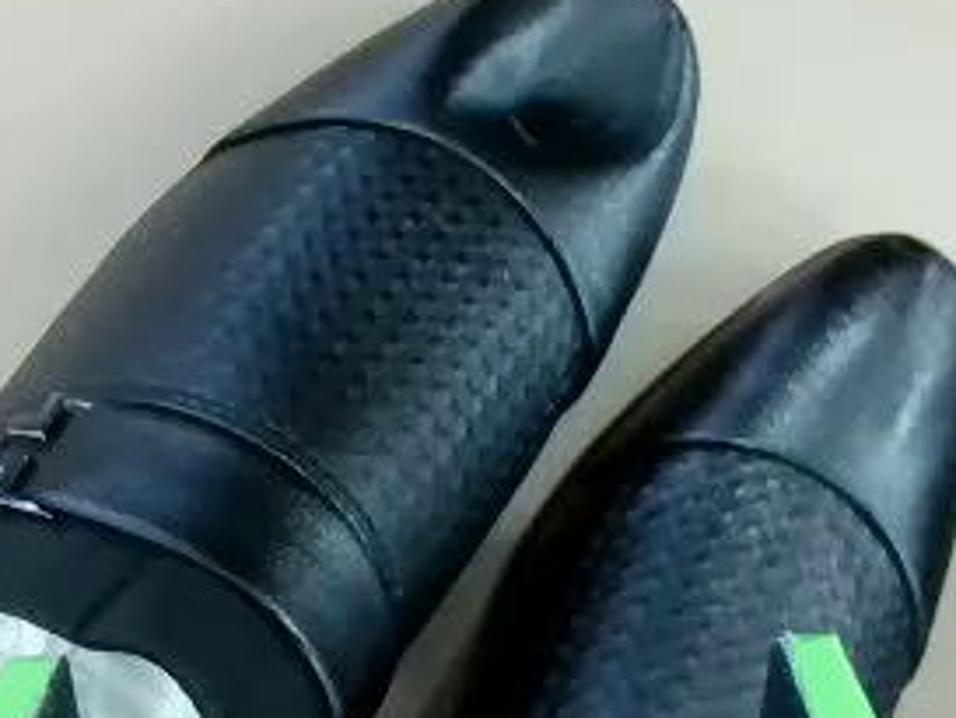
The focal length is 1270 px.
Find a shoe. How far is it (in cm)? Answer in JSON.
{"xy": [236, 478], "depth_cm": 17.8}
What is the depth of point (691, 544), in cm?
21.9
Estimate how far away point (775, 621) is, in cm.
21.2
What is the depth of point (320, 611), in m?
0.174
